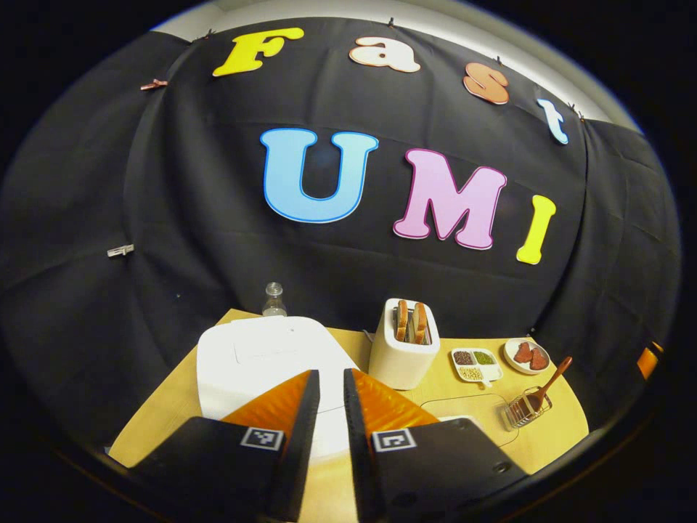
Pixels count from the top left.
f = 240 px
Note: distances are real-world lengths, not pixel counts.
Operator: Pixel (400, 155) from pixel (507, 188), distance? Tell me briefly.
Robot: They're about 37.5 centimetres apart.
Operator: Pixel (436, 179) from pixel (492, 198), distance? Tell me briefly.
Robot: They're about 20.2 centimetres apart.
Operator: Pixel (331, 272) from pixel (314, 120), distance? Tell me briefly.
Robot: They're about 51.2 centimetres apart.
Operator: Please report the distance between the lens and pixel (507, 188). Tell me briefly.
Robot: About 58.7 centimetres from the camera.
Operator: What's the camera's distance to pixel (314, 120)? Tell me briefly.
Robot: 54.6 centimetres from the camera.
